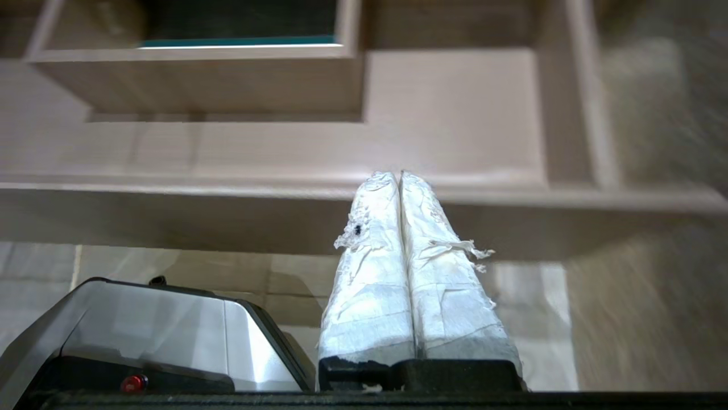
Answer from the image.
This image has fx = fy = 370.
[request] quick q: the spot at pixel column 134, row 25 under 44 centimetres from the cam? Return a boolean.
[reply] False
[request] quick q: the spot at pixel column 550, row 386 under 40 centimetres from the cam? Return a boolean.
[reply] False
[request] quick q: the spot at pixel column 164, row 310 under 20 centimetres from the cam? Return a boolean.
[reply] False
